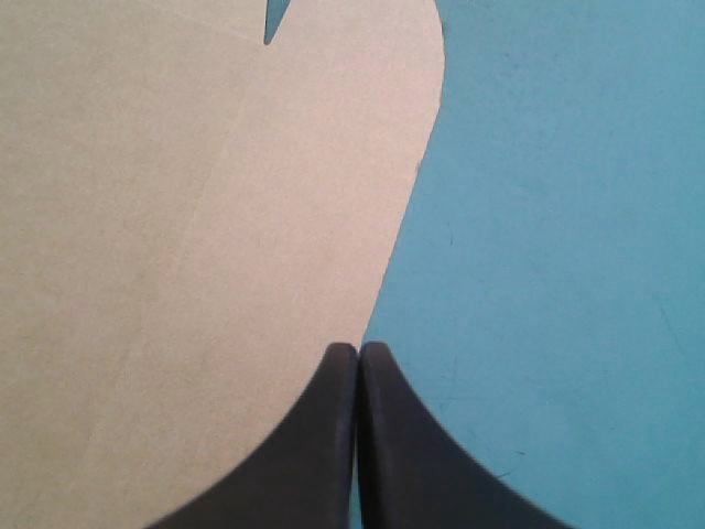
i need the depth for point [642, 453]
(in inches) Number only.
10.5
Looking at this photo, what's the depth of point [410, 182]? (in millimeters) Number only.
290
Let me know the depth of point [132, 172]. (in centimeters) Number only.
27.7
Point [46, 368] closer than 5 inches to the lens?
Nope
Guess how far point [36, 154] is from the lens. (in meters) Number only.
0.275
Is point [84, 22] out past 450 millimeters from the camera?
Nope
